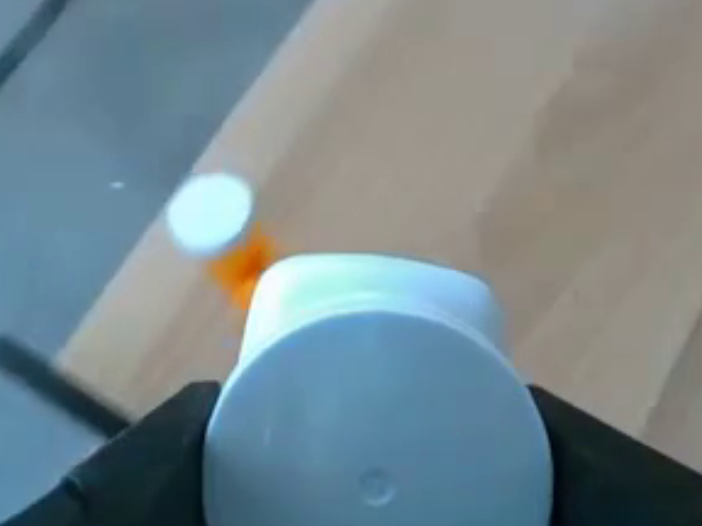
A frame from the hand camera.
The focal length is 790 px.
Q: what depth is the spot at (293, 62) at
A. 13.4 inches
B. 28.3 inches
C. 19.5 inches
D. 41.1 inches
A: A
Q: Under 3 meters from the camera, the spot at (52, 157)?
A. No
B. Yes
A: B
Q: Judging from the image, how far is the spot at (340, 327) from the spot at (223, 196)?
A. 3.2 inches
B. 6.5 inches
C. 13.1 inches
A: B
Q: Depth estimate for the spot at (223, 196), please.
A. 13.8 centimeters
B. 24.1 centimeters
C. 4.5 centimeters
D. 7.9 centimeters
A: B
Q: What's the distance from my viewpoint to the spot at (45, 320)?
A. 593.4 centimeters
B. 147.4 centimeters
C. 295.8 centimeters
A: B
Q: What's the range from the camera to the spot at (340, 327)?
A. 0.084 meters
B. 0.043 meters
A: A
